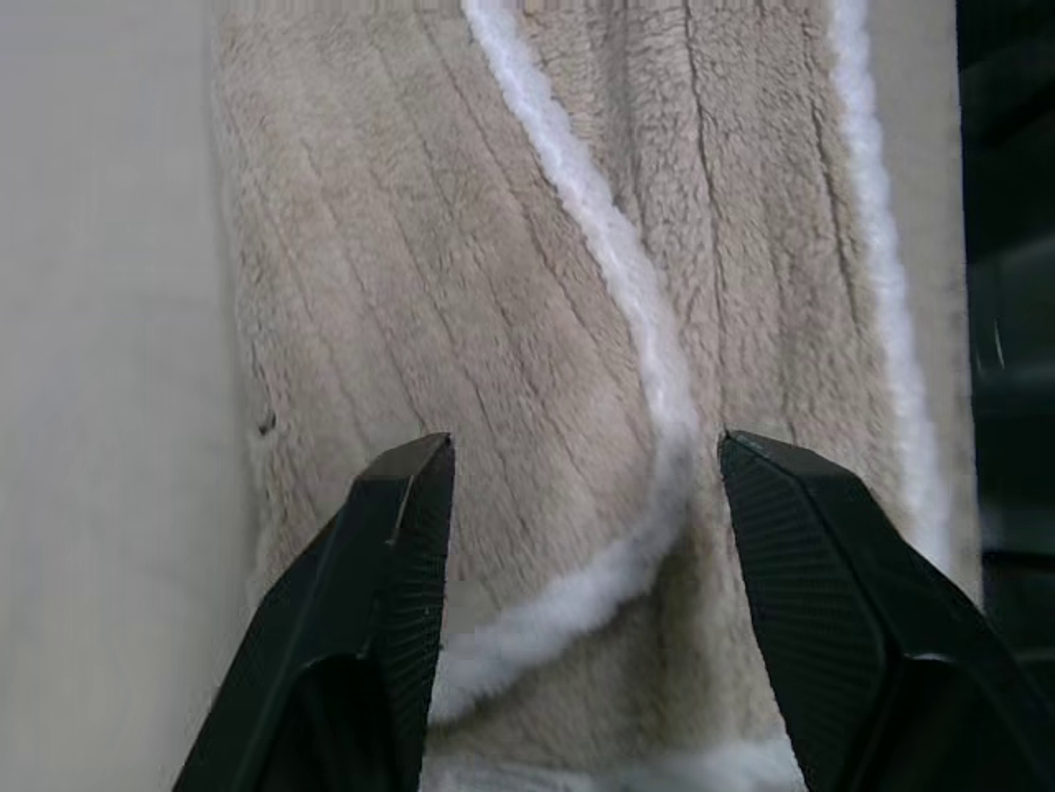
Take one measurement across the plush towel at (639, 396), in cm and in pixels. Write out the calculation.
True size ~ 13.0 cm
Edge pixels: (248, 396), (968, 396)
Size in the image = 968 - 248 = 720 px
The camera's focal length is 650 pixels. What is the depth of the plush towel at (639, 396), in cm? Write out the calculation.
Depth = focal length * true size / size in the image = 650 * 13.0 / 720 = 11.7 cm
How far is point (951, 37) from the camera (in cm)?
11.5
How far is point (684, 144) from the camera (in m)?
0.120
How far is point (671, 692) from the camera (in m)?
0.100
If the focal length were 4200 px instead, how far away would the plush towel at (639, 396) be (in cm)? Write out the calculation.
Depth = focal length * true size / size in the image = 4200 * 13.0 / 720 = 75.8 cm
